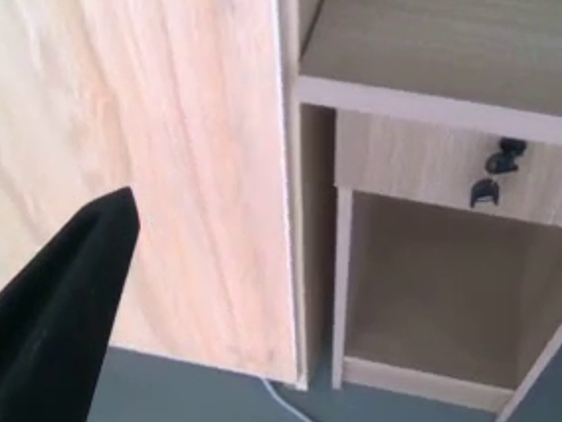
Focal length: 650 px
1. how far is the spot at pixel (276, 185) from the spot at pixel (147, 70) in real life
About 15.0 cm.
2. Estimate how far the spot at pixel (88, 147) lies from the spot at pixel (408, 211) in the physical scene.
About 60.5 cm.
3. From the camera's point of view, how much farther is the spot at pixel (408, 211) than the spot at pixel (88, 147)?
About 45.8 cm.
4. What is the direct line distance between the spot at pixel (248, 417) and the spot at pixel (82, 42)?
About 67.9 cm.
